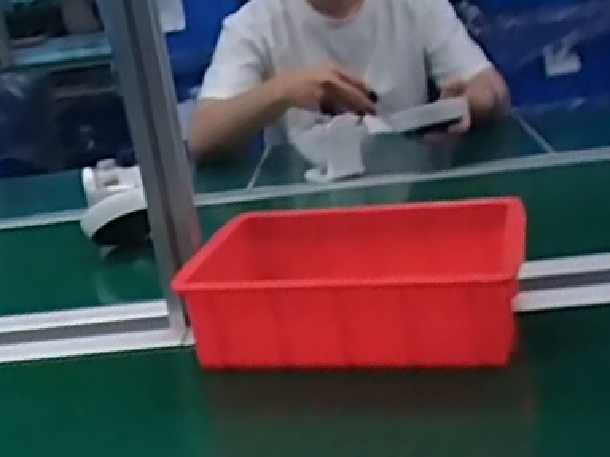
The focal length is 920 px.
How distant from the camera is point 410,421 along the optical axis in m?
0.784

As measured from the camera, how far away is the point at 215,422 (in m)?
0.849

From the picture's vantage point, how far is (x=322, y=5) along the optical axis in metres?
1.606

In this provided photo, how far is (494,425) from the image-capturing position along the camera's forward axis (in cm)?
77.8

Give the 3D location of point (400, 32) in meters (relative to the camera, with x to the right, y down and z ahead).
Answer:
(0.174, -0.356, 1.666)

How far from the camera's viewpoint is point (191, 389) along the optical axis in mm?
919

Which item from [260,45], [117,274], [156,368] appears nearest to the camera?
[156,368]

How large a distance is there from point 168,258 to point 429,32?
919mm

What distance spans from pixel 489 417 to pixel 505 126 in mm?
826

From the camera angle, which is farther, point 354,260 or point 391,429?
point 354,260

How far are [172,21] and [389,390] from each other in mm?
1766

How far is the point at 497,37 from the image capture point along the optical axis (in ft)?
7.899

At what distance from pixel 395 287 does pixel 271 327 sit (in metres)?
0.112

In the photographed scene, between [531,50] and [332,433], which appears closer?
[332,433]

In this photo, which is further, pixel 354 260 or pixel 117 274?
pixel 117 274

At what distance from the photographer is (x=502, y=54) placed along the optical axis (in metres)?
2.427

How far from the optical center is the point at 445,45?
161.0 centimetres

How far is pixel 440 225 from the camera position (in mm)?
894

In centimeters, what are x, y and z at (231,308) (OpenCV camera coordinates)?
(-6.1, 6.7, 76.5)

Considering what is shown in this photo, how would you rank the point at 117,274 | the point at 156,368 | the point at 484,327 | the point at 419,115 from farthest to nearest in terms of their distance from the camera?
the point at 419,115 > the point at 117,274 > the point at 156,368 > the point at 484,327

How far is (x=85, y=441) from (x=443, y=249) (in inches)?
15.49

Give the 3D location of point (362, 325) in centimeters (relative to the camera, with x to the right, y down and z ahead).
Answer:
(4.6, 7.8, 73.5)

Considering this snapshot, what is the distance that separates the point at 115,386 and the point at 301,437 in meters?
0.195
